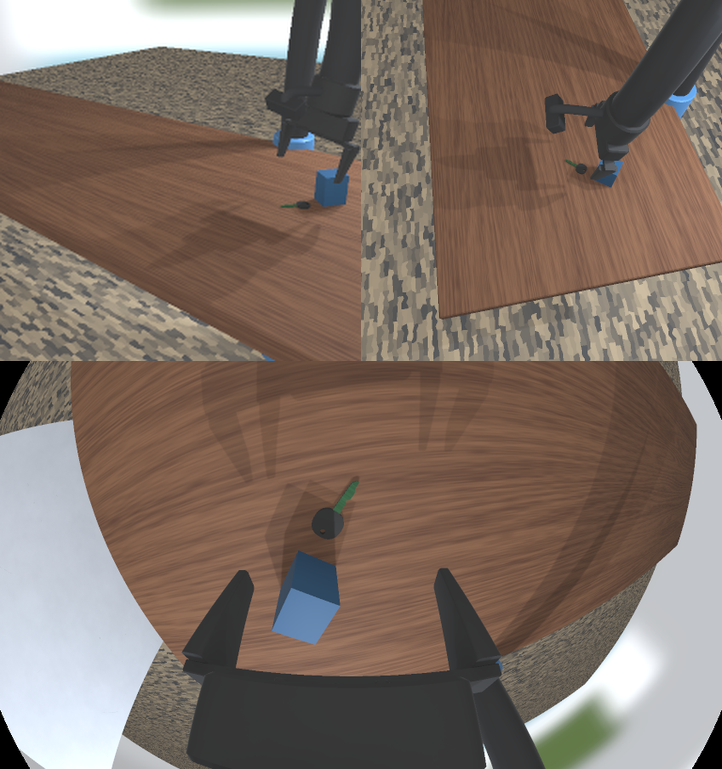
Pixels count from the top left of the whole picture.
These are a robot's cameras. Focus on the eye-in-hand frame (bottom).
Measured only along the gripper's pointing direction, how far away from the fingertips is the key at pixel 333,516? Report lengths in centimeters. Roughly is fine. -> Around 6 cm to go.
